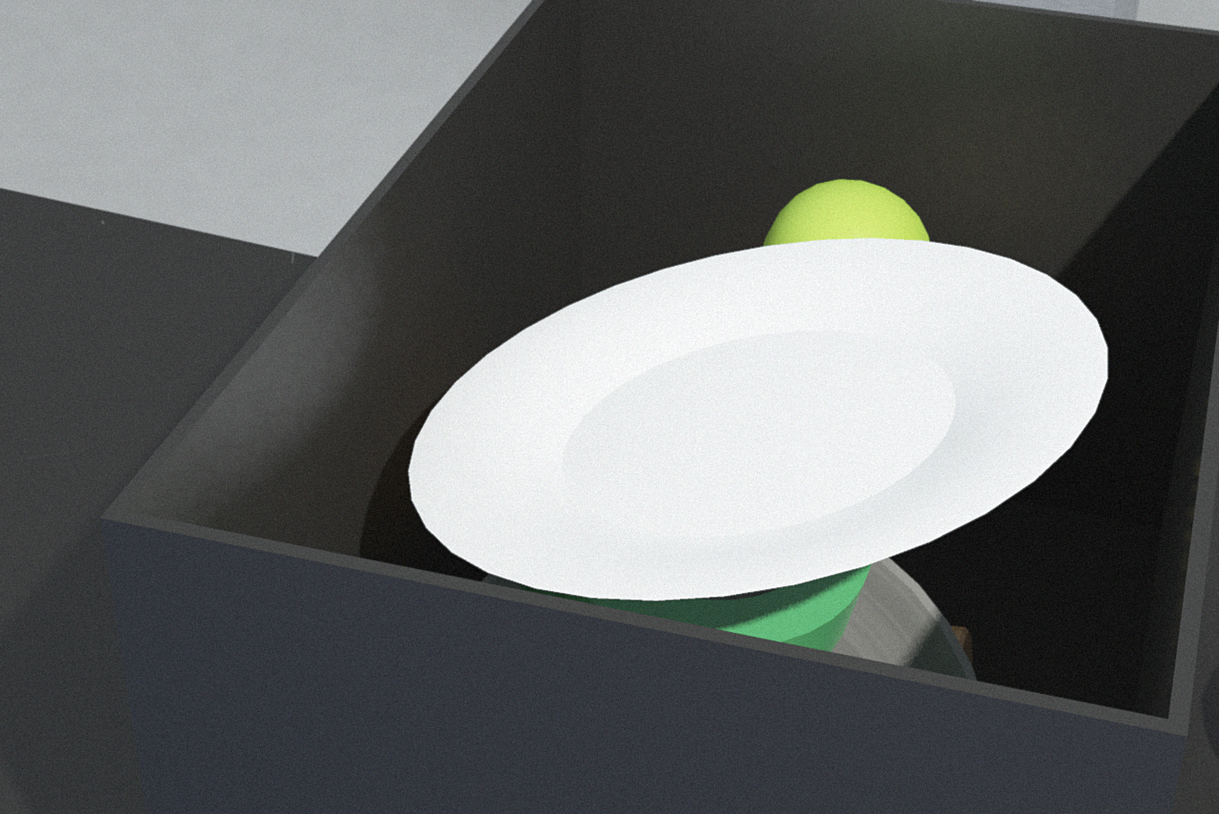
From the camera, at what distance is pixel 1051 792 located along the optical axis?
47.8 cm

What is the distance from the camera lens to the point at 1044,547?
0.87m

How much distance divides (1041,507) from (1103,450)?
0.127ft

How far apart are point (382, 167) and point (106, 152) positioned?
39.0cm

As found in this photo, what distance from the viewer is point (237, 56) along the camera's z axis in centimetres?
323.3

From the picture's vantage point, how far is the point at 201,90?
3137 millimetres

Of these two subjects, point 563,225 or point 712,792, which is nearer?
point 712,792

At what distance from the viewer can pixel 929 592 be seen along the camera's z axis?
33.19 inches

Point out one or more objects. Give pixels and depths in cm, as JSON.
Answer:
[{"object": "plate", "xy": [758, 418], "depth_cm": 64.4}]

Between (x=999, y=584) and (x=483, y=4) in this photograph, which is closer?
(x=999, y=584)

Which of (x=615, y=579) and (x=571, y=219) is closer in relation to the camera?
(x=615, y=579)

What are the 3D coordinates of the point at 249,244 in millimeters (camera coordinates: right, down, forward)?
(-182, -82, 1074)

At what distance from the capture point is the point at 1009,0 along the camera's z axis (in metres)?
2.80

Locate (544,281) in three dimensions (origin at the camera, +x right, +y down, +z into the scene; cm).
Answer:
(-2.6, -5.0, 84.5)

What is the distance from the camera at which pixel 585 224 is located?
88.3 centimetres

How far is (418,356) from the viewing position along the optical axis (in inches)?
28.13

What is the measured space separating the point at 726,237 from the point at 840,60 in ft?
0.31

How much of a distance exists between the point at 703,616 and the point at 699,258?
0.28 meters
